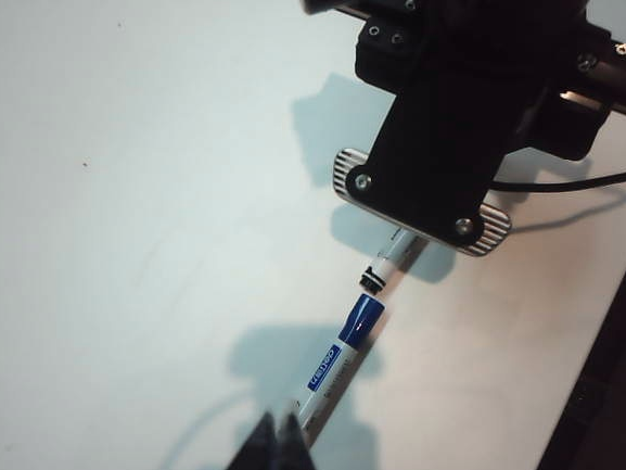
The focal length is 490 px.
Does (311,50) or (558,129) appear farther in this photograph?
(311,50)

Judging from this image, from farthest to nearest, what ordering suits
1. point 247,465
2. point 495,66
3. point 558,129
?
1. point 558,129
2. point 495,66
3. point 247,465

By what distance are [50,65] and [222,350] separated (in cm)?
26.6

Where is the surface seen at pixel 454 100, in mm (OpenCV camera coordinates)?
(54, -52, 189)

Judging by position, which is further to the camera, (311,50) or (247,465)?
(311,50)

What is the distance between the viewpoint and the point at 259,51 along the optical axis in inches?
14.58

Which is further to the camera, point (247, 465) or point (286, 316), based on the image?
point (286, 316)

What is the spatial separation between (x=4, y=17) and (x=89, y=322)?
27.4 cm

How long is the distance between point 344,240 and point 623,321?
0.787 metres

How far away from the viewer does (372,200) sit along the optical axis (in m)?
0.195

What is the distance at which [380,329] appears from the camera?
0.302 meters

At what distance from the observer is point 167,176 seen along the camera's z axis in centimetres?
35.2

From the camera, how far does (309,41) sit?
36.6 centimetres

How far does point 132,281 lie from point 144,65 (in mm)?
167

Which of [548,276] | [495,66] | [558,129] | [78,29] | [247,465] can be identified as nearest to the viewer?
[247,465]

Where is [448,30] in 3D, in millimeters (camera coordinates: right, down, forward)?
(51, -77, 185)

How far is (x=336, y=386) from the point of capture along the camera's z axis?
29.6 centimetres

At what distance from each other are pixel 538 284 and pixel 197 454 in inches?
8.99

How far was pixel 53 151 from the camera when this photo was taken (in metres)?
0.372

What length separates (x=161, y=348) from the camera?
0.319 m

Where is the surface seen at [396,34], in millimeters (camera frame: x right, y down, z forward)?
(37, -89, 218)

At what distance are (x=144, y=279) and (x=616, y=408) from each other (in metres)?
0.723

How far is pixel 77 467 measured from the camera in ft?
1.006
